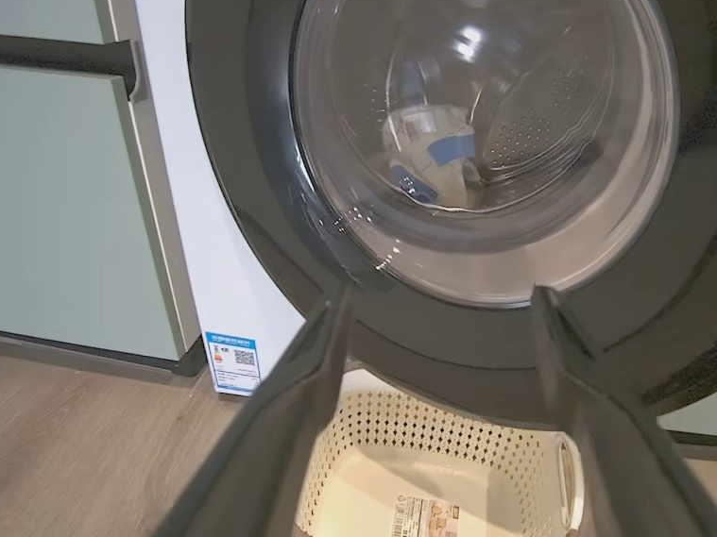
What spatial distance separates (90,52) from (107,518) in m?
0.527

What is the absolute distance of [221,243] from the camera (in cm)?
54.5

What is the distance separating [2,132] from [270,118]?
0.309 meters

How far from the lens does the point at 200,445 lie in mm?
697

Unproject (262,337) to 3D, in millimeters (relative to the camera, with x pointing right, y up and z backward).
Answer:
(-118, -86, -624)

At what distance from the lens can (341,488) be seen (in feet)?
2.021

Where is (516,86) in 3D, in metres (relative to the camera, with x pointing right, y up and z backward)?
(0.136, 0.159, -0.378)

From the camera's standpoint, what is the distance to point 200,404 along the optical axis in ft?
2.466

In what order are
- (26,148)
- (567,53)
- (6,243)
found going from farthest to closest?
(6,243)
(26,148)
(567,53)

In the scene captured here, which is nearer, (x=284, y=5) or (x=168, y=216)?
(x=284, y=5)

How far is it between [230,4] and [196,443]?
1.857ft

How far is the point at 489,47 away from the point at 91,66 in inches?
14.68

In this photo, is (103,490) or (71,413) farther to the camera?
(71,413)

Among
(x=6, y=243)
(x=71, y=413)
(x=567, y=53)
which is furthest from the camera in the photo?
(x=71, y=413)

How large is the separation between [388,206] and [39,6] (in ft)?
1.178

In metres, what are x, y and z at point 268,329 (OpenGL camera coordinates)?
(-0.108, -0.075, -0.614)

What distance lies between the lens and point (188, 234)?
55.1cm

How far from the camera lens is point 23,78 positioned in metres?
0.484

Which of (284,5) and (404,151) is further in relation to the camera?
(404,151)

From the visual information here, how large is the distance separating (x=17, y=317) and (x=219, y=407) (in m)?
0.300

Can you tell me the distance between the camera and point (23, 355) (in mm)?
848

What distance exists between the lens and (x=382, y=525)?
0.574 m

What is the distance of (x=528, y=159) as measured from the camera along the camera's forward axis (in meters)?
0.411
